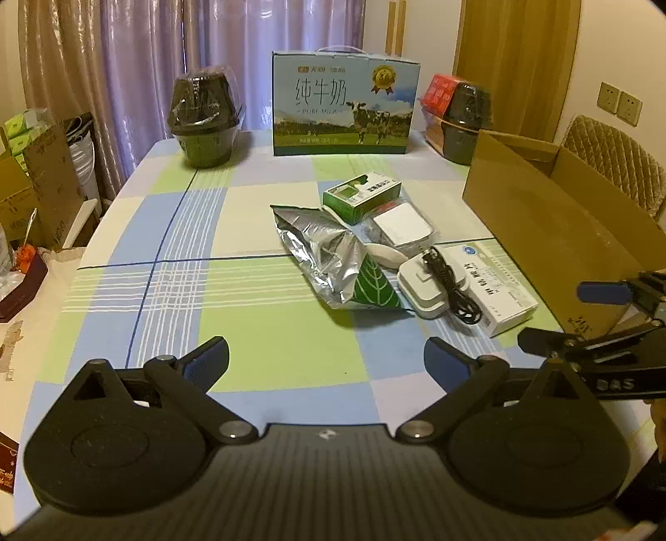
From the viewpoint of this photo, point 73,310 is 10.7 inches away.
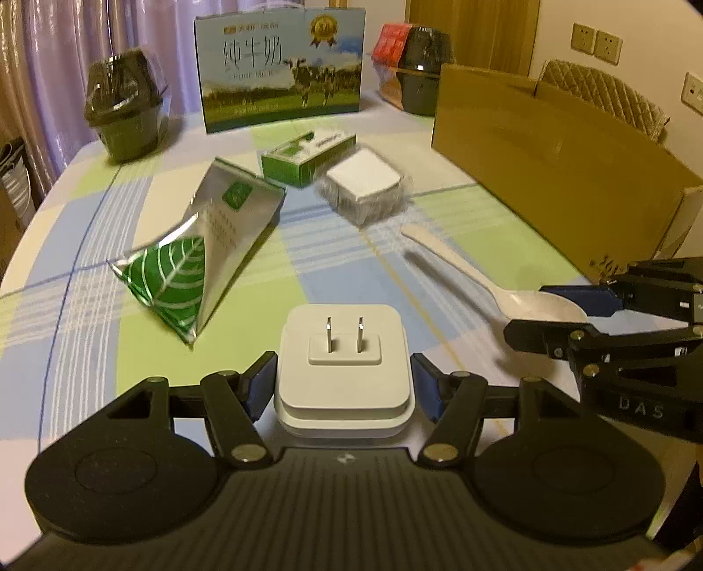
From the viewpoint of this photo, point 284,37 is 15.6 inches away.
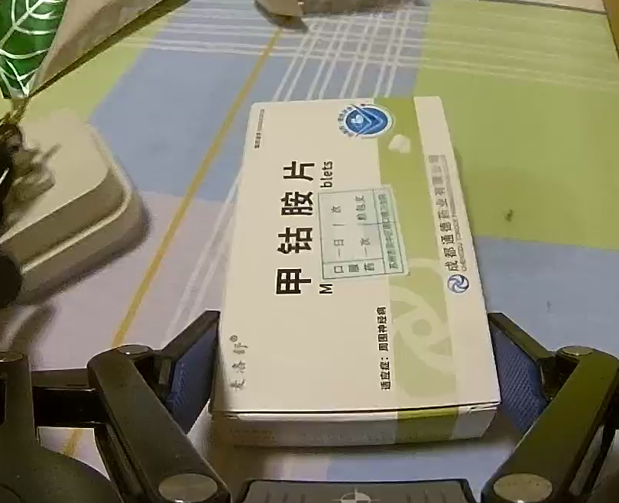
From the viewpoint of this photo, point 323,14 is 11.4 inches away.
